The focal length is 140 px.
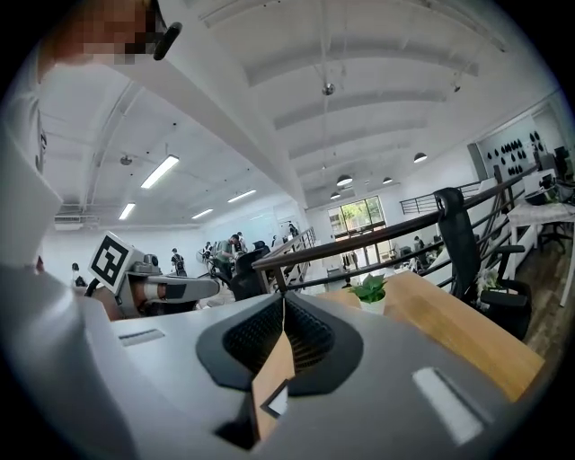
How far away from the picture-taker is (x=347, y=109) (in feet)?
8.456

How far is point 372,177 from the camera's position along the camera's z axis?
6.099 meters

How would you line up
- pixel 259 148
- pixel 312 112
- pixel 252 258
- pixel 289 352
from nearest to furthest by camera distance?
1. pixel 289 352
2. pixel 252 258
3. pixel 259 148
4. pixel 312 112

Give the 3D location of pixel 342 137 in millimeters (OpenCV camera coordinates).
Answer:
(1809, -2926, 3711)

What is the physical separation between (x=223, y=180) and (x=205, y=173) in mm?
838

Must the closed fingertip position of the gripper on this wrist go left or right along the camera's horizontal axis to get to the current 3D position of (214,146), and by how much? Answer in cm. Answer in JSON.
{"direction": "left", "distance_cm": 184.2}

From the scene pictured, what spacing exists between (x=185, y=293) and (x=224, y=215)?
22.693ft

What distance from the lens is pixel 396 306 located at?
0.420 metres

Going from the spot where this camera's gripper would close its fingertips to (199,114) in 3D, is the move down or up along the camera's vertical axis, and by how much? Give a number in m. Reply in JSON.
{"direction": "up", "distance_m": 0.880}

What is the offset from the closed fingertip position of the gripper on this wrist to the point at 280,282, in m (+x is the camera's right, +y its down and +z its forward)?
(-0.036, 0.349, 0.842)

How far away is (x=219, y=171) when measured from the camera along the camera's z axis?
159.03 inches

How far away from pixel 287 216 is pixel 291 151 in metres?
2.655

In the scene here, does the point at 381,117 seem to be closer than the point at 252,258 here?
No

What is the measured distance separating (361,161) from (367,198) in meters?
2.032

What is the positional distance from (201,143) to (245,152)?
231.5cm

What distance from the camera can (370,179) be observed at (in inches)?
241.81

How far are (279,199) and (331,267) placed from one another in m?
4.716

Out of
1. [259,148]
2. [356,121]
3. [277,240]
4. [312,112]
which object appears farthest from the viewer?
[277,240]

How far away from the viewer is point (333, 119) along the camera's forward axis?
2.892 metres

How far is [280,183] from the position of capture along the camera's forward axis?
2.824 meters

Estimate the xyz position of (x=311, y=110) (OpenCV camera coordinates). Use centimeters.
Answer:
(57.1, -272.5, 252.9)

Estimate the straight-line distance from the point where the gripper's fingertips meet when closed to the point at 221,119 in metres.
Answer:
1.288

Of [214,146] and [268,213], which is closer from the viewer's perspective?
[214,146]

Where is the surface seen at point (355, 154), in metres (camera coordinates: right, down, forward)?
(2.868, -3.039, 4.911)

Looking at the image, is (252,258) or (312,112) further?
(312,112)

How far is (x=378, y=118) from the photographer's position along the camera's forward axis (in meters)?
2.906

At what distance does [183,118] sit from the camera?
176.2 centimetres
